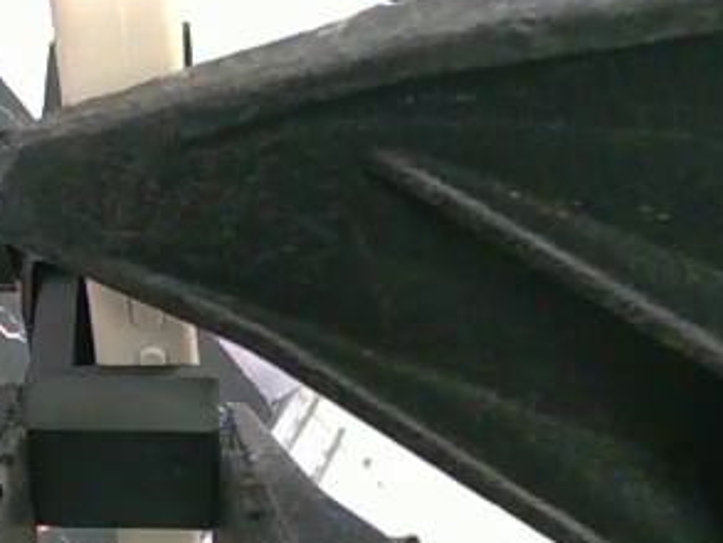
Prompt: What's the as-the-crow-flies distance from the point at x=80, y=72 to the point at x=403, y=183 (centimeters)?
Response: around 3.4 centimeters

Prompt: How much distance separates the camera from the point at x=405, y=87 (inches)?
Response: around 3.5 inches

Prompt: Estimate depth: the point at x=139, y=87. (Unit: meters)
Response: around 0.095 meters

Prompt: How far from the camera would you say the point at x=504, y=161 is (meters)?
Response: around 0.093 meters

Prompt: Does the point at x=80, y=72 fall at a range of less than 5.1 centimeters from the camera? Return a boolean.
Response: false

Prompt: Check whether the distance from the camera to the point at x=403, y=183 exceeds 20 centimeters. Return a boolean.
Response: false

